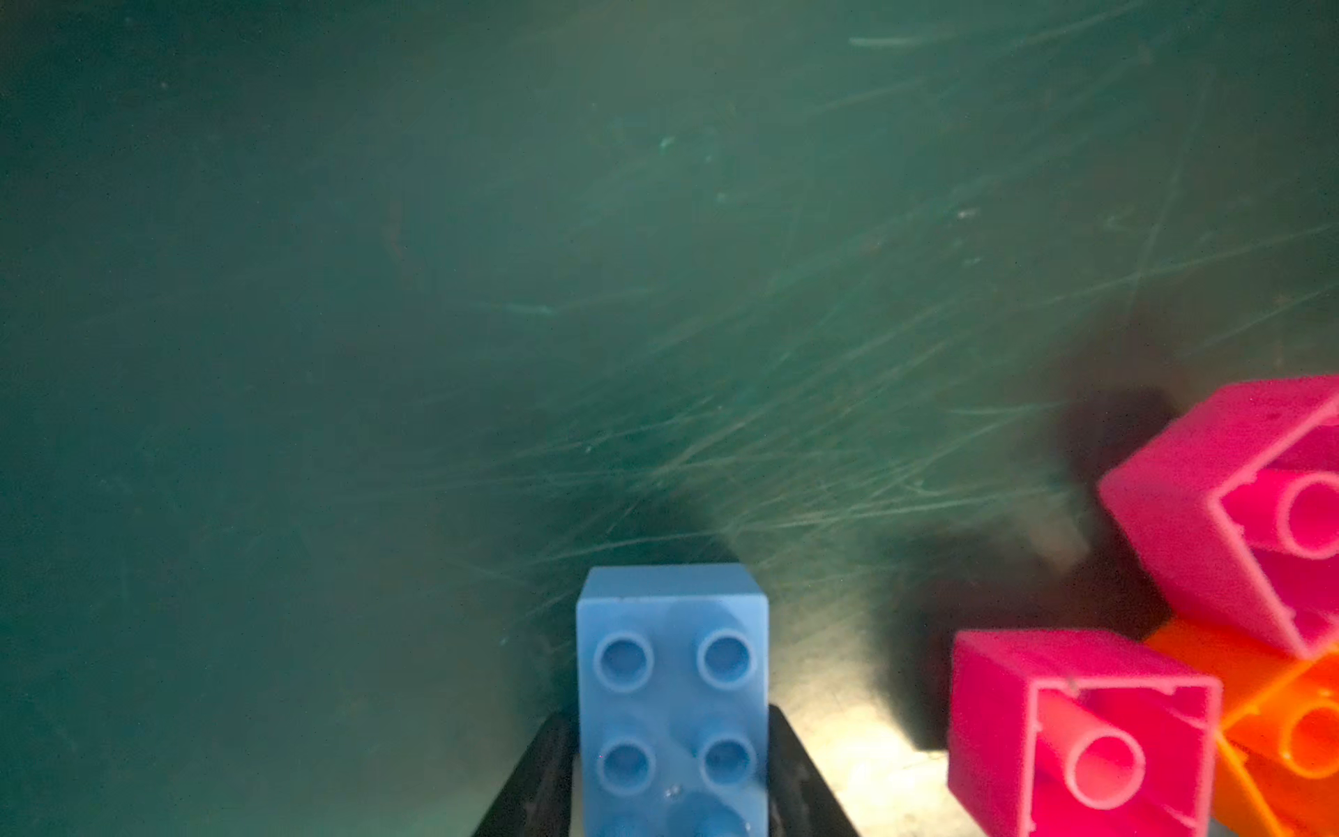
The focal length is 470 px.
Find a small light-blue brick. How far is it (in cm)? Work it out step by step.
Position in the image: (676, 713)
Edge pixels: (579, 700), (766, 700)
Span in the image = 766 - 579 = 187 px
Actual span ~ 3.1 cm
Depth = focal length * actual span / span in the image = 470 * 3.1 / 187 = 7.8 cm
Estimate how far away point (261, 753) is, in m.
0.097
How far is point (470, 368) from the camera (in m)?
0.092
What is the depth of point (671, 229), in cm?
9.1
